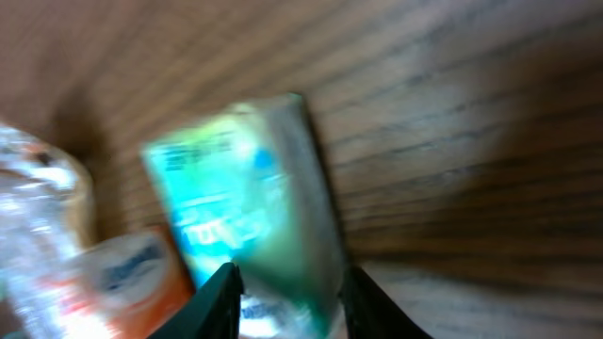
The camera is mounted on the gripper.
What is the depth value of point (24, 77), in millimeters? 185 millimeters.
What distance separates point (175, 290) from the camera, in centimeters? 14.2 centimeters.
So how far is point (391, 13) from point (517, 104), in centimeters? 3.9 centimeters.
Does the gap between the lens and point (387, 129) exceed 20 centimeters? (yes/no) No.
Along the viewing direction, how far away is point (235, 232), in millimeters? 91 millimeters.
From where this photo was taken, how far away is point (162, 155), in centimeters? 9.6 centimeters.
